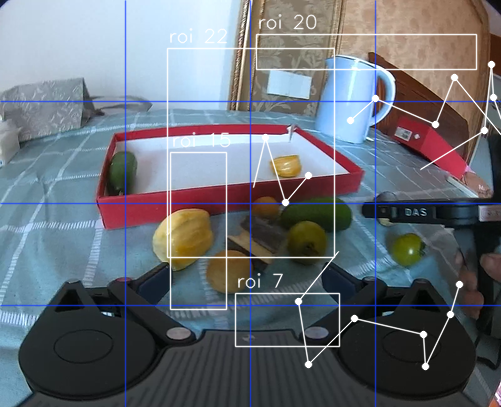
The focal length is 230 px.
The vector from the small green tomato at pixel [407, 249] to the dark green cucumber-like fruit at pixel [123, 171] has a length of 29 cm.
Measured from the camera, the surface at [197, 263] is 17 cm away.
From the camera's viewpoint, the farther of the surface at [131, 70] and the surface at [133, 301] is the surface at [131, 70].
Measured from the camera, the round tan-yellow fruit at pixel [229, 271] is 15 cm away.
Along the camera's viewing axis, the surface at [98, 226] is 19 cm out.
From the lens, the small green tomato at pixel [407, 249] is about 18 cm away.
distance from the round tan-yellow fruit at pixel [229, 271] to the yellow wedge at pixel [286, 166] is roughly 19 cm
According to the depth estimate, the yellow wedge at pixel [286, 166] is 30 cm from the camera.
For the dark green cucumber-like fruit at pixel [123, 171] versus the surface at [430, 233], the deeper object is the surface at [430, 233].
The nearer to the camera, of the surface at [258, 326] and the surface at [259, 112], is the surface at [258, 326].
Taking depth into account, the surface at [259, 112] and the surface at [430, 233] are 59 cm apart.
